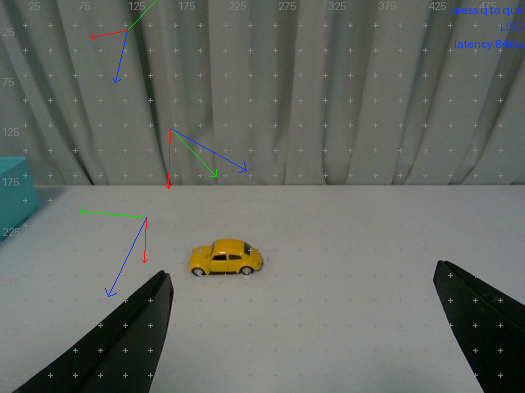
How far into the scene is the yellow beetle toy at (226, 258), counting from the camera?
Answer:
0.430 metres
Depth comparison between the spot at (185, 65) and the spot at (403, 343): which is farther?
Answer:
The spot at (185, 65)
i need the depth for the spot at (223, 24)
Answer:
0.498 metres
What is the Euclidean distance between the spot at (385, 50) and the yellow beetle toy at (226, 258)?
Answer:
0.404 metres
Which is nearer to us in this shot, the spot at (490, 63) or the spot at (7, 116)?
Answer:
The spot at (490, 63)
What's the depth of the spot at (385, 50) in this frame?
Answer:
0.512 metres
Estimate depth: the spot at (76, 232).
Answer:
0.562 metres
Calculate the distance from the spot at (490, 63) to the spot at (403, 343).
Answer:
0.462 metres
